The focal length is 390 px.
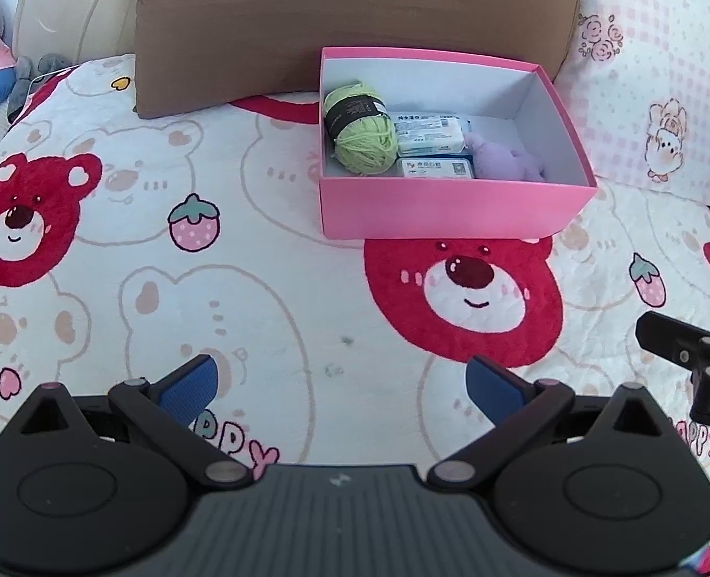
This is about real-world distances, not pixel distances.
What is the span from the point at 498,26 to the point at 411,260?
328 millimetres

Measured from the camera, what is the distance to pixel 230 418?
1.051ft

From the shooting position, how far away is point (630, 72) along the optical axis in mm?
386

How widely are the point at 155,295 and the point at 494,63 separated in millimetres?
480

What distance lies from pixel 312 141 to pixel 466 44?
9.51 inches

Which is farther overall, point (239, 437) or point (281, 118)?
point (281, 118)

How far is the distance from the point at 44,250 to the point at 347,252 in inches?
14.69

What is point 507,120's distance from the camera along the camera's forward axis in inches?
19.53

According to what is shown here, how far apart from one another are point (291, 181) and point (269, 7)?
227mm

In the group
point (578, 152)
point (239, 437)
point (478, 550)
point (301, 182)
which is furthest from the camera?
point (301, 182)

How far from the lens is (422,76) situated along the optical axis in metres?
0.43

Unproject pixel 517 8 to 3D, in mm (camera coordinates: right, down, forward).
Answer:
(212, -351, 368)

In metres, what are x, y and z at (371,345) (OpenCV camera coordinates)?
(0.016, 0.054, 0.366)

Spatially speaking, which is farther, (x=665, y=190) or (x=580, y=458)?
(x=665, y=190)

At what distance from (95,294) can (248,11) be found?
1.250 feet

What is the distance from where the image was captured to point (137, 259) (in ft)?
1.25

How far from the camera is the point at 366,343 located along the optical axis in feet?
1.21

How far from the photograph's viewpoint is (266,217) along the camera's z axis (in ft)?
1.37

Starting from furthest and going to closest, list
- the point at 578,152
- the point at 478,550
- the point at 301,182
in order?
the point at 301,182
the point at 578,152
the point at 478,550

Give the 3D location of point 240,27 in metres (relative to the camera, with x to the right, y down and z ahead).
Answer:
(-0.140, -0.322, 0.389)

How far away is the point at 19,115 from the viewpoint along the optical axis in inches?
18.19

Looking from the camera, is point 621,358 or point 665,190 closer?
point 621,358

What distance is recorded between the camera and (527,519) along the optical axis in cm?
4.8
